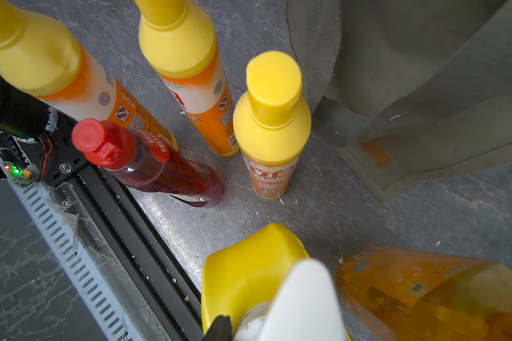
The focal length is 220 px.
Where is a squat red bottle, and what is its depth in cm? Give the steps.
Pixel: (152, 162)
Endpoints: (138, 189), (157, 136)
Apparent span = √((157 − 138)² + (189 − 136)²) = 56 px
Physical span ≈ 4.4 cm
Depth = focal length × physical span ÷ apparent span = 220 × 4.4 ÷ 56 = 17.3 cm
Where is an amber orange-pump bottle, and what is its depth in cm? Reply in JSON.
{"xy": [442, 310], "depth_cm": 15.0}
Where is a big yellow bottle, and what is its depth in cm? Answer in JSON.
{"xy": [245, 273], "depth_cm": 12.1}
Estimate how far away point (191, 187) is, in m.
0.22
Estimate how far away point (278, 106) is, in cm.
11.0
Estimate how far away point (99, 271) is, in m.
0.32
